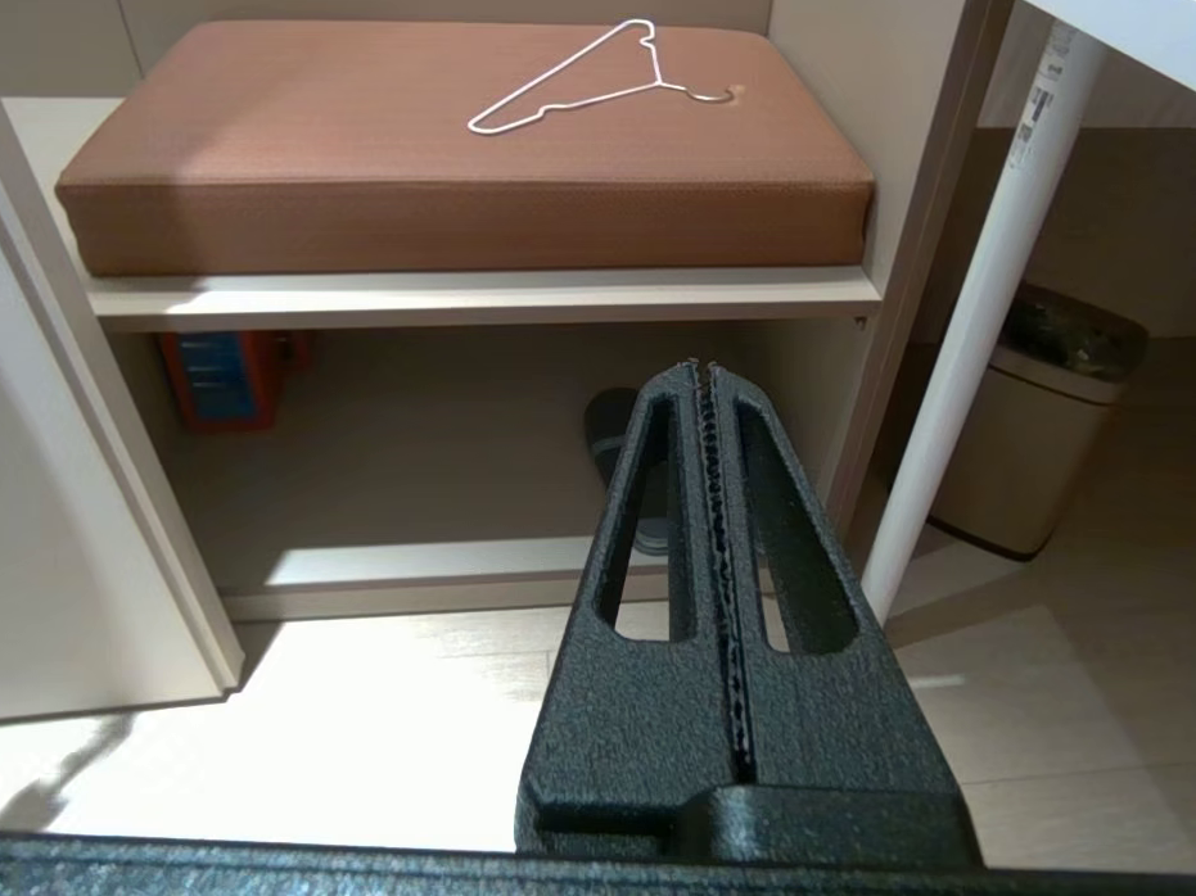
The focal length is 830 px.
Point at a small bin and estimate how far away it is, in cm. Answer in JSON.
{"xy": [1069, 348], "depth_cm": 91.4}
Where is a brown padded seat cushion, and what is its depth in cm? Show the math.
Location: (287, 159)
Endpoints: (80, 150), (842, 138)
Apparent span = √((842 - 80)² + (150 - 138)²) = 762 px
Real span ≈ 66.8 cm
Distance = focal length · real span / apparent span = 830 · 66.8 / 762 = 72.8 cm
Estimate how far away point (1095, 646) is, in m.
0.975
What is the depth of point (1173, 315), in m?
1.464
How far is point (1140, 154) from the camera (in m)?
1.242
